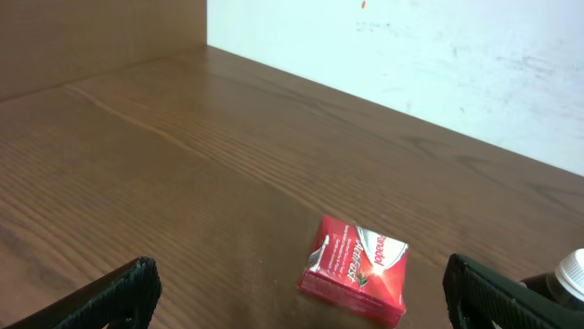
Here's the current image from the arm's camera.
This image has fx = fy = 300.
From the camera's point of view, is the spot at (467, 294) or the spot at (346, 255) farther away?

the spot at (346, 255)

Depth ordering question: the spot at (20, 46) in front of the spot at (421, 232) relative to the camera?

no

From the spot at (226, 182), how far is the spot at (421, 232) (centimetres)?

23.3 cm

How far is the spot at (346, 255) located from the spot at (522, 303) (centimetres)?

19.9 cm

Distance of the spot at (522, 303) from the lens (centimetres)?

6.3 cm

Between the spot at (226, 182) and the spot at (123, 69), which is at greater depth?

the spot at (123, 69)

How far from the spot at (123, 69) is the spot at (467, 294) (centimetres)?

63.3 cm

